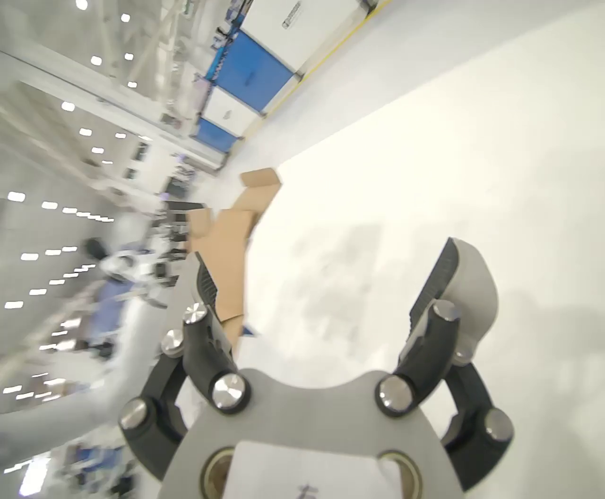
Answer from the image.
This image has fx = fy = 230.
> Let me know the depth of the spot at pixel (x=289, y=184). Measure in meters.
0.774 m
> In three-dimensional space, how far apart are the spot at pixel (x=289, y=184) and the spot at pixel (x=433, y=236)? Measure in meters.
0.542 m
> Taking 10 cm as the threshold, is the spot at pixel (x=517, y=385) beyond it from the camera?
yes
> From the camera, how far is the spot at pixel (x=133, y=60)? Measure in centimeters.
415.8 cm
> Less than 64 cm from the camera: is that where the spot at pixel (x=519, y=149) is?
yes
